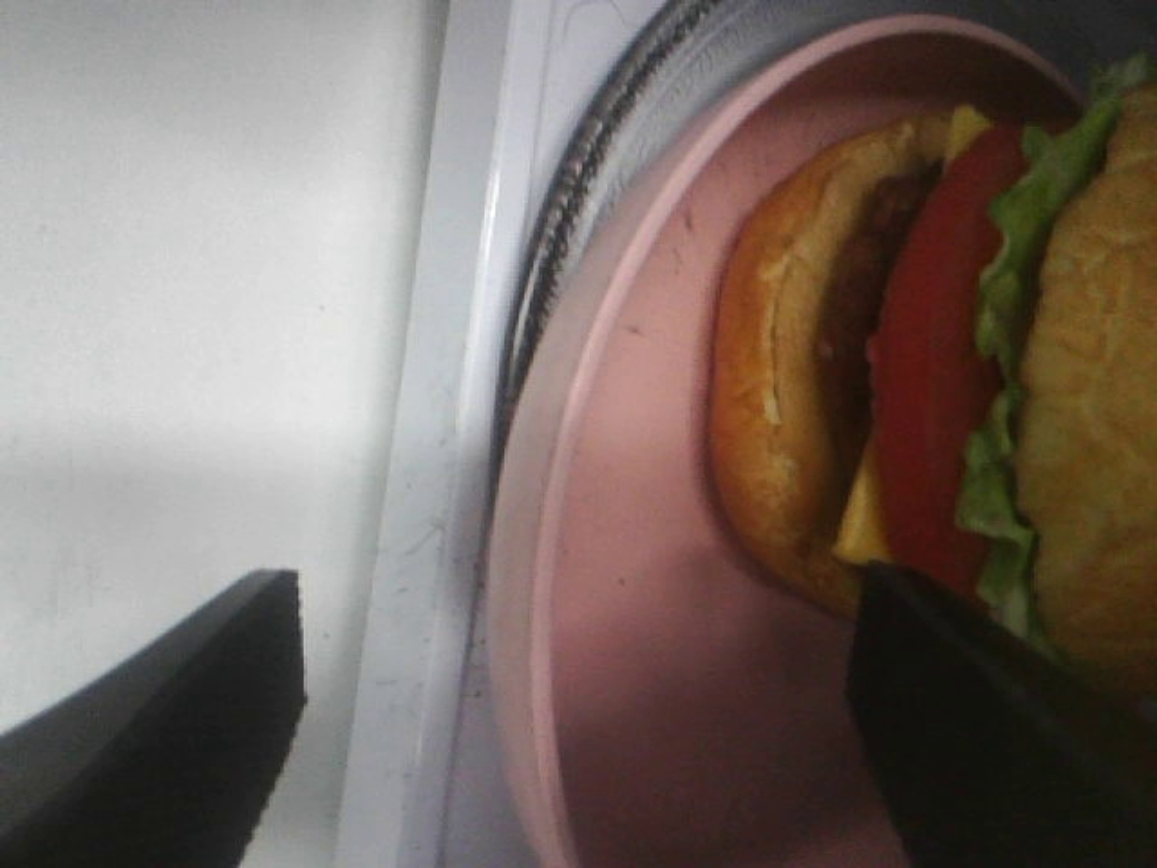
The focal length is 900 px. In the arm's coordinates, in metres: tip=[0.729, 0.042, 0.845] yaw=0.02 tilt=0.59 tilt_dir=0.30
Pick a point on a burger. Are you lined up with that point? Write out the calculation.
Burger: at (940, 362)
Going straight down, the gripper lands at: (508, 584)
Gap right in the picture ≈ 0.053 m
Gap up in the picture ≈ 0.034 m
Picture right, in the arm's axes = (cos(yaw), sin(yaw)) = (cos(0.02), sin(0.02)) = (1.000, 0.020)
Picture up, in the arm's axes = (-sin(yaw), cos(yaw)) = (-0.020, 1.000)
Move = gap right × picture right + gap up × picture up = 0.053 × (1.000, 0.020) + 0.034 × (-0.020, 1.000) = (0.052, 0.035) m
New position = tip + move = (0.729, 0.042) + (0.052, 0.035) = (0.781, 0.077) m
Length of the move = √(0.052² + 0.035²) = 0.063 m
Lined up (within 0.02 m)? 0.063 ≥ 0.02, so no
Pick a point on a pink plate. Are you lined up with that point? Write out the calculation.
Pink plate: at (633, 599)
Going straight down, the gripper lands at: (508, 584)
Gap right in the picture ≈ 0.036 m
Gap up in the picture ≈ -0.017 m
Picture right, in the arm's axes = (cos(yaw), sin(yaw)) = (cos(0.02), sin(0.02)) = (1.000, 0.020)
Picture up, in the arm's axes = (-sin(yaw), cos(yaw)) = (-0.020, 1.000)
Move = gap right × picture right + gap up × picture up = 0.036 × (1.000, 0.020) + (-0.017) × (-0.020, 1.000) = (0.036, -0.016) m
New position = tip + move = (0.729, 0.042) + (0.036, -0.016) = (0.765, 0.026) m
Length of the move = √(0.036² + (-0.016)²) = 0.039 m
Lined up (within 0.02 m)? 0.039 ≥ 0.02, so no
